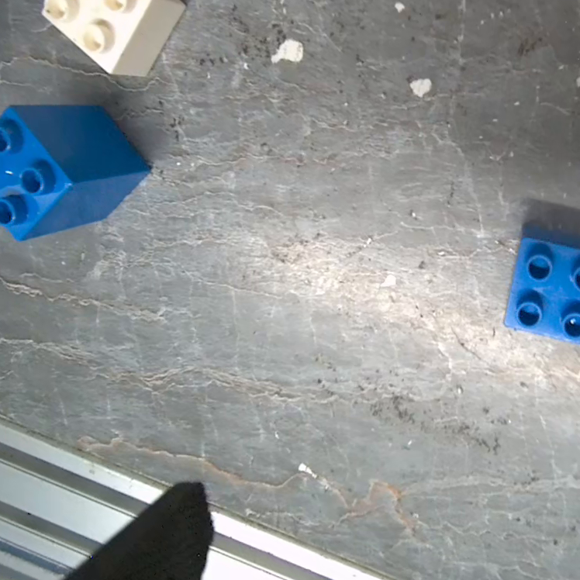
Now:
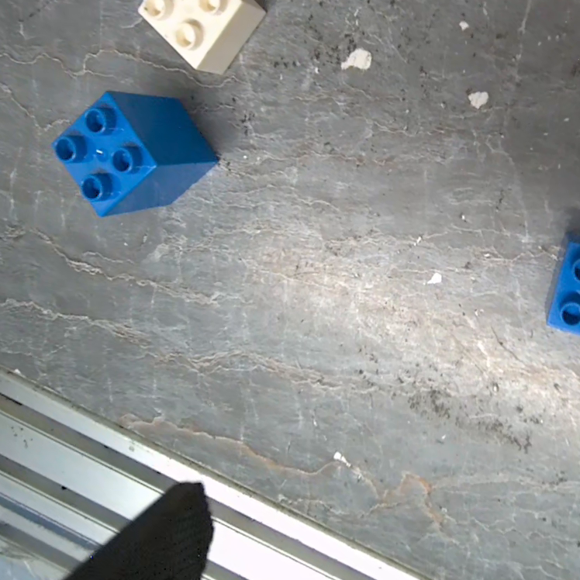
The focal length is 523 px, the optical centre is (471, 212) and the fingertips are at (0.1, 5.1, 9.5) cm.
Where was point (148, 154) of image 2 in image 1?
[61, 171]
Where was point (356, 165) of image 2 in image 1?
[296, 166]
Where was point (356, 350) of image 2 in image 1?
[312, 360]
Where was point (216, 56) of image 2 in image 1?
[134, 57]
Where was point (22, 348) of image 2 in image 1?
out of view
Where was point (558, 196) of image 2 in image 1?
[513, 187]
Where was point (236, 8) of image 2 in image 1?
[146, 4]
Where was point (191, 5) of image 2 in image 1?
[98, 4]
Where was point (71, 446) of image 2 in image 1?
[31, 472]
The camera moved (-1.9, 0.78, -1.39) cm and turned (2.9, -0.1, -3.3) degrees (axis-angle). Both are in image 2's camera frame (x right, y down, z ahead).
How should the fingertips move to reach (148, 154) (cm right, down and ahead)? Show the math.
In image 1: (61, 171)
Lens distortion: small
Without the rotation = (61, 171) rotated by (-2.9, 0.1, 3.3) degrees = (66, 174)
Shift in x = 66 − 148 = -82 px
Pixels from centre = 66 − 471 = -405 px
Depth = (focal length × move right − pixels from centre × move ahead) ÷ shift = (523 × (-1.9) − (-405) × (-1.39)) ÷ (-82) = (-993.7 − 562.95) ÷ (-82) = -1556.65 ÷ (-82) = 19.0 cm
Right of the camera = (x − centre x) × depth ÷ focal length = (148 − 471) × 19.0 ÷ 523 = -11.7 cm
Down from the camera = (y − centre y) × depth ÷ focal length = (154 − 212) × 19.0 ÷ 523 = -2.1 cm
Offset = (right, down, depth) − fingertips = (-11.7, -2.1, 19.0) − (0.1, 5.1, 9.5) = (-11.8, -7.2, 9.5) cm
Would the fingertips close on that exact spot? no
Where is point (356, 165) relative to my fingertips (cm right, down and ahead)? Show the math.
In image 1: (296, 166)
Lens distortion: small
Without the rotation = (296, 166) rotated by (-2.9, 0.1, 3.3) degrees = (300, 183)
Shift in x = 300 − 356 = -56 px
Pixels from centre = 300 − 471 = -171 px
Depth = (focal length × move right − pixels from centre × move ahead) ÷ shift = (523 × (-1.9) − (-171) × (-1.39)) ÷ (-56) = (-993.7 − 237.69) ÷ (-56) = -1231.39 ÷ (-56) = 22.0 cm
Right of the camera ≈ -4.9 cm
Down from the camera ≈ -1.8 cm
Offset = (right, down, depth) − fingertips = (-4.9, -1.8, 22.0) − (0.1, 5.1, 9.5) = (-5.0, -6.9, 12.5) cm
Would the fingertips close on that exact spot? no
